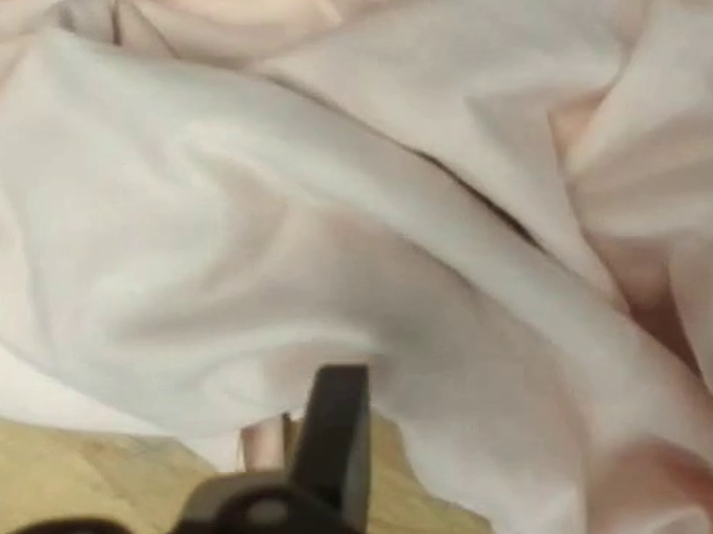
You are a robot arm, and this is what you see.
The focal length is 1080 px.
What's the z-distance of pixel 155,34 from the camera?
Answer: Roughly 24.1 centimeters
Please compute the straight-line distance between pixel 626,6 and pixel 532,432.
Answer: Roughly 8.7 centimeters
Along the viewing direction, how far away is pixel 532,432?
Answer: Roughly 21.4 centimeters
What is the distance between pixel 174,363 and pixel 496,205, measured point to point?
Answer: Roughly 6.8 centimeters
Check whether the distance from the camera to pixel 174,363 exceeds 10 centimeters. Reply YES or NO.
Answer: YES
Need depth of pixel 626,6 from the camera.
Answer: Roughly 21.2 centimeters
